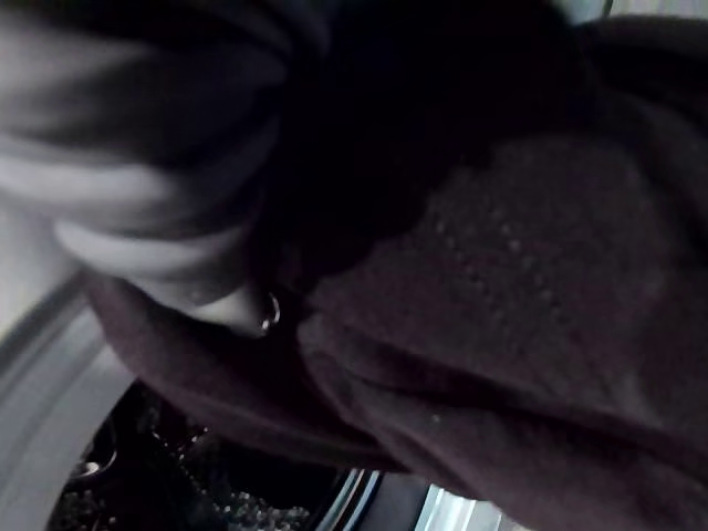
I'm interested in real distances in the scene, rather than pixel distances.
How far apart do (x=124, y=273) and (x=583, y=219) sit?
0.092 metres

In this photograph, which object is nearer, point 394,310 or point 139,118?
point 139,118

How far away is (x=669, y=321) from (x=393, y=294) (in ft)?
0.159

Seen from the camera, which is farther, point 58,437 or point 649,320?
point 58,437

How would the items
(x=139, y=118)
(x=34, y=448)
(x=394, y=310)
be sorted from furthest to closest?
(x=34, y=448), (x=394, y=310), (x=139, y=118)

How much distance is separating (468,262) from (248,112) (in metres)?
0.050

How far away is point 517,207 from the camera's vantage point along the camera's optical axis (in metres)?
0.069

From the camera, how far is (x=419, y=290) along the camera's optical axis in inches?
2.89

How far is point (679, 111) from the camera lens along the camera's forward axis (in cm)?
6.8

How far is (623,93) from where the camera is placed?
70 mm

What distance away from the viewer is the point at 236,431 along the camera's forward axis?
3.75 inches

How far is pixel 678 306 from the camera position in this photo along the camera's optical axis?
6.0 centimetres

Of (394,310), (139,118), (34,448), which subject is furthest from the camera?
(34,448)

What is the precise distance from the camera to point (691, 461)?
0.059 m

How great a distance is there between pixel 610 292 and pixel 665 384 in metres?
0.017

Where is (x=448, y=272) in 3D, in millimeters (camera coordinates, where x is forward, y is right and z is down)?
(72, 21, -3)

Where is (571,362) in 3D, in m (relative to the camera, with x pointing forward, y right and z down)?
(0.065, 0.042, 0.014)

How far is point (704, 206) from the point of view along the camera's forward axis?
61 millimetres

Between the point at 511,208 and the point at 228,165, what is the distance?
0.056m

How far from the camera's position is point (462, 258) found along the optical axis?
70 mm

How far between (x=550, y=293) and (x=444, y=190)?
0.029m

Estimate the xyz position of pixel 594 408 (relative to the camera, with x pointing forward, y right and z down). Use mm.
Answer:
(64, 46, 23)

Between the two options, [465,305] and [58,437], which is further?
[58,437]
